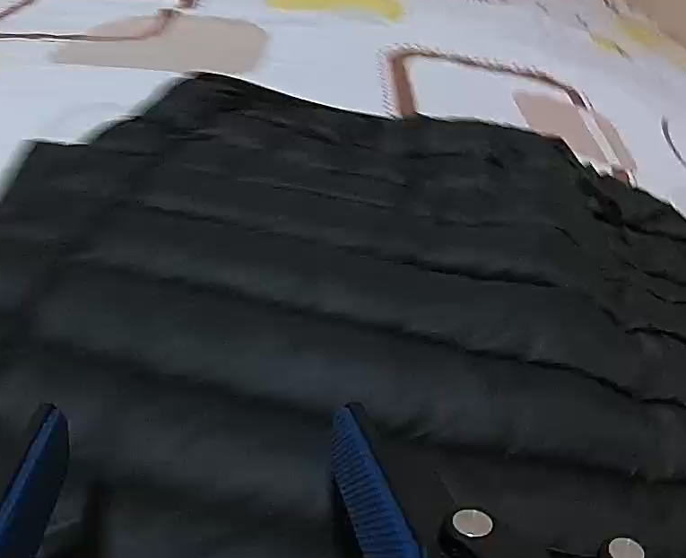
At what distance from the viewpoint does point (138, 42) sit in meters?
0.467

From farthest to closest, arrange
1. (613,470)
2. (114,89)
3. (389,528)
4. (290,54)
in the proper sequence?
1. (290,54)
2. (114,89)
3. (613,470)
4. (389,528)

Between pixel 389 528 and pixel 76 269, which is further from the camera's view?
pixel 76 269

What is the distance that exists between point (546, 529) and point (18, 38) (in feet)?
1.909

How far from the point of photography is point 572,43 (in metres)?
0.781

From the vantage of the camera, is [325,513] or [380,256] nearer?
[325,513]

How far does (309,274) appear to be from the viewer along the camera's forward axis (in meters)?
0.197

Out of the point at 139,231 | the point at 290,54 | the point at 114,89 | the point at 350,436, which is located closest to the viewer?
the point at 350,436

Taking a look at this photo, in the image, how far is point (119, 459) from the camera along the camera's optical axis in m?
0.134

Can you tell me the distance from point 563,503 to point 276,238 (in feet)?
0.454

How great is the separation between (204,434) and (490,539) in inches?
3.67

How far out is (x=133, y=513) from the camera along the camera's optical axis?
12.7cm

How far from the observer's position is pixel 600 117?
0.558 meters

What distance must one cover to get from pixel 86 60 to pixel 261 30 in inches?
7.56

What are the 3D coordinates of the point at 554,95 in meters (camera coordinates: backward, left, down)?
(-0.567, -0.246, -0.198)

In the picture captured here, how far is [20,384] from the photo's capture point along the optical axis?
0.456ft

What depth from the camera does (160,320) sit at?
167 millimetres

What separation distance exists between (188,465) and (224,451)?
0.011 meters

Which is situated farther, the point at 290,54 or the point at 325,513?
the point at 290,54

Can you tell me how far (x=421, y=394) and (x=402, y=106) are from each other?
1.114 feet

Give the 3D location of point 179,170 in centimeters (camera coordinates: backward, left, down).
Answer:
(-23.4, 7.1, -4.9)

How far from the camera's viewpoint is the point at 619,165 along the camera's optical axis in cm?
47.6

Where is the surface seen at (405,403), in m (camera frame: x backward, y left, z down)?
(-0.166, -0.020, 0.037)
